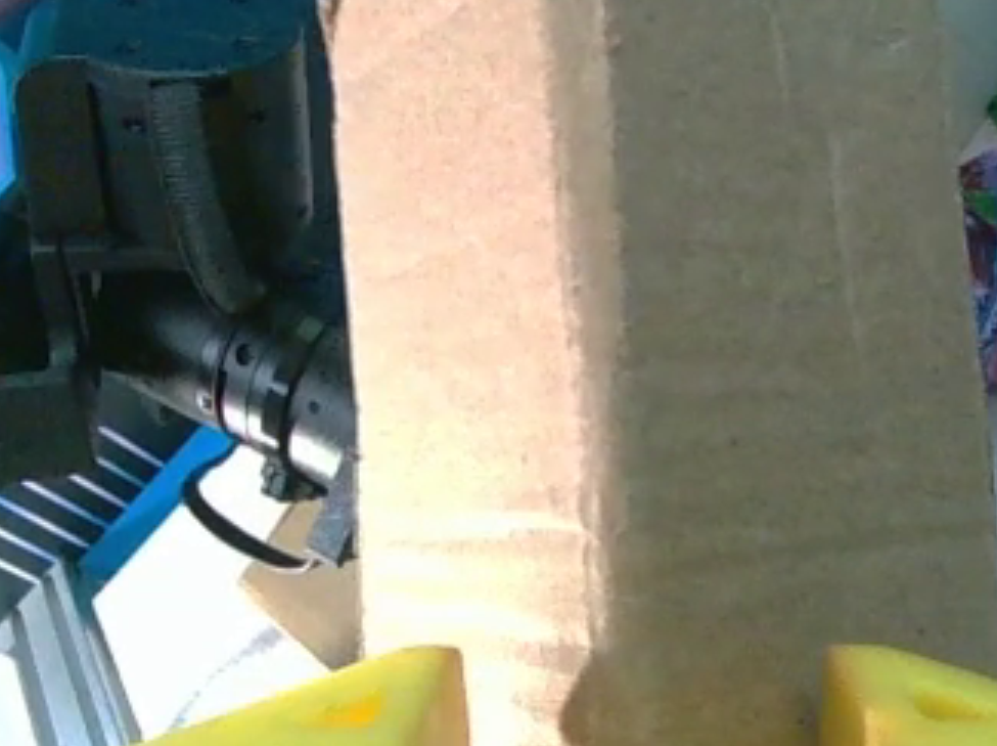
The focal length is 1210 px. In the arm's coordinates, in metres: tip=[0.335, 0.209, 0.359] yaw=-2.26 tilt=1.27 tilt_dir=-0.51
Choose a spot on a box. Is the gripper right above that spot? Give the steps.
Box: at (664, 323)
Going straight down, the gripper lands at: (642, 707)
Error right in the image ≈ 0.012 m
Error up in the image ≈ 0.022 m
Image right, in the arm's axes = (cos(yaw), sin(yaw)) = (cos(-2.26), sin(-2.26)) = (-0.636, -0.772)
Image up, in the arm's axes = (-sin(yaw), cos(yaw)) = (0.772, -0.636)
Move = error right × image right + error up × image up = 0.012 × (-0.636, -0.772) + 0.022 × (0.772, -0.636) = (0.009, -0.023) m
Target = tip + move = (0.335, 0.209) + (0.009, -0.023) = (0.344, 0.186) m
Length of the move = √(0.009² + (-0.023)²) = 0.025 m
Lined up (within 0.02 m)? 0.025 ≥ 0.02, so no
